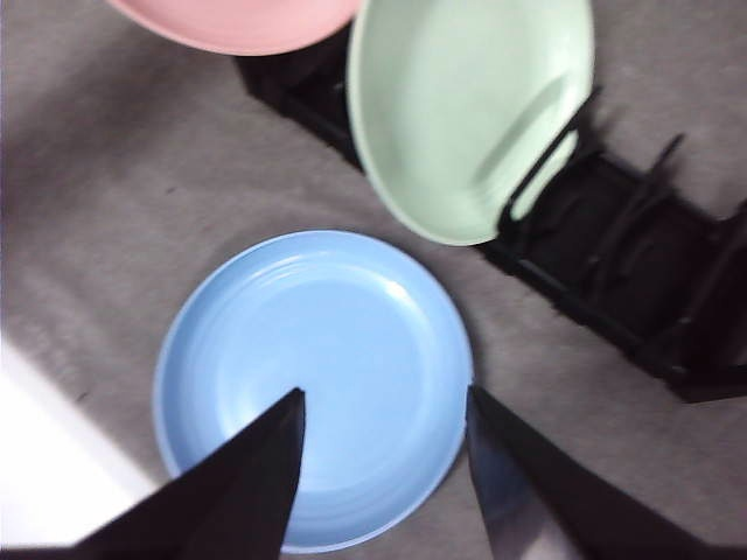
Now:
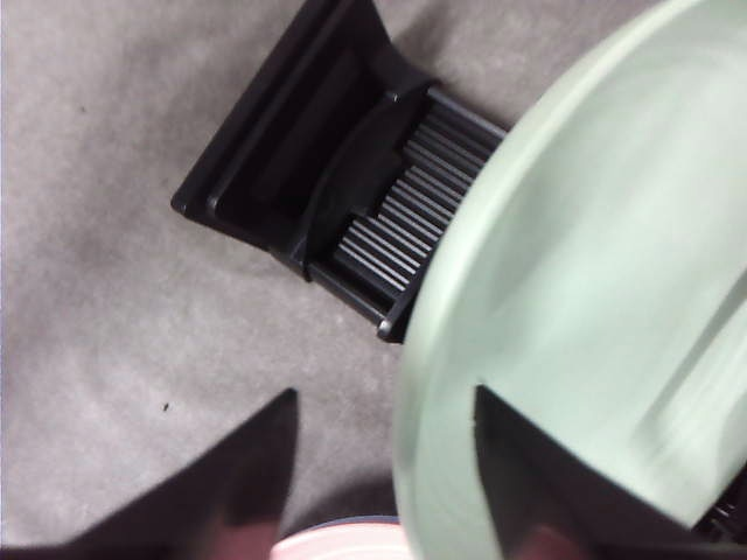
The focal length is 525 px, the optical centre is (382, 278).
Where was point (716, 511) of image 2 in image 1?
[512, 226]
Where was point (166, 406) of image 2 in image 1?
[170, 190]
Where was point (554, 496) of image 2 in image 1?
on the gripper
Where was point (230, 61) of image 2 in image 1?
out of view
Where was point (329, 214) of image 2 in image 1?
[300, 67]
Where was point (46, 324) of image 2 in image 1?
[82, 137]
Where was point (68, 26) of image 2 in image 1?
out of view
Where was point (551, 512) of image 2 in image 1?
on the gripper
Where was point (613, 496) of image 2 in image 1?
on the gripper
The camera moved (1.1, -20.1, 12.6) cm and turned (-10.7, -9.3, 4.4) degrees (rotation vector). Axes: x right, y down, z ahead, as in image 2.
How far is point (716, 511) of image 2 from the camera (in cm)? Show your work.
Match in image 1: (512, 226)
Lens distortion: small
Corrected for the turn = (512, 226) rotated by (10.7, 9.3, -4.4) degrees = (606, 103)
Shift in y = 103 - 511 = -408 px
Pixels from centre = 103 - 278 = -175 px
Depth = (focal length * move down - pixels from centre * move ahead) / shift = (525 * (-20.1) - (-175) * 12.6) / (-408) = (-10552.5 - (-2205)) / (-408) = -8347.5 / (-408) = 20.5 cm
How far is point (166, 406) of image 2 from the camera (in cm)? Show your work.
Match in image 1: (170, 190)
Lens distortion: small
Corrected for the turn = (170, 190) rotated by (10.7, 9.3, -4.4) degrees = (247, 106)
Shift in y = 106 - 406 = -300 px
Pixels from centre = 106 - 278 = -172 px
Depth = (focal length * move down - pixels from centre * move ahead) / shift = (525 * (-20.1) - (-172) * 12.6) / (-300) = (-10552.5 - (-2167.2)) / (-300) = -8385.3 / (-300) = 28.0 cm
